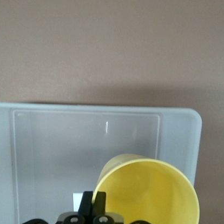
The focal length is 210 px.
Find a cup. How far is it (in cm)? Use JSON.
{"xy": [149, 200], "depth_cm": 22.4}
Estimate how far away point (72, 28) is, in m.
0.28
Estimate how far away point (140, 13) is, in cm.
27.7
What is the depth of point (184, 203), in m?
0.17
